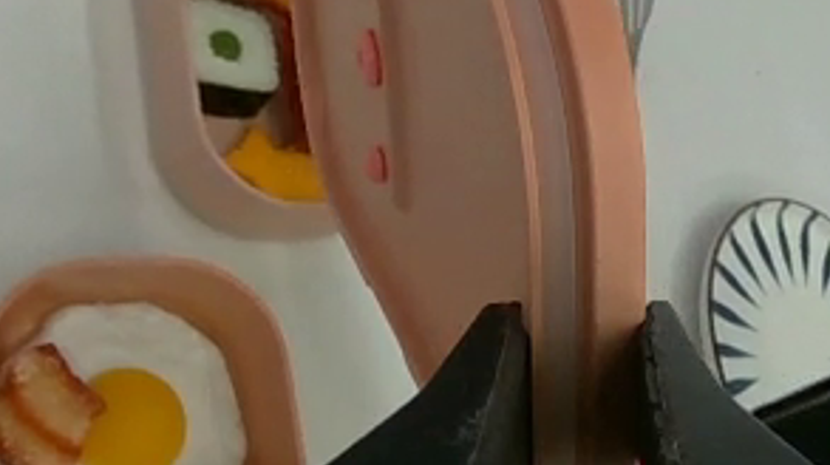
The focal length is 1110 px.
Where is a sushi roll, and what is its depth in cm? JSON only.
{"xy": [230, 38], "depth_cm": 44.4}
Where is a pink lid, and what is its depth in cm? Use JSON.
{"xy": [463, 60], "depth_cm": 15.8}
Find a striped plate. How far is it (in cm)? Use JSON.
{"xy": [803, 307], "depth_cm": 67.0}
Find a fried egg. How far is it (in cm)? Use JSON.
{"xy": [168, 435], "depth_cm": 37.8}
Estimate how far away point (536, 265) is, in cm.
12.6
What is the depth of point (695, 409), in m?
0.104
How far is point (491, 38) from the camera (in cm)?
13.6
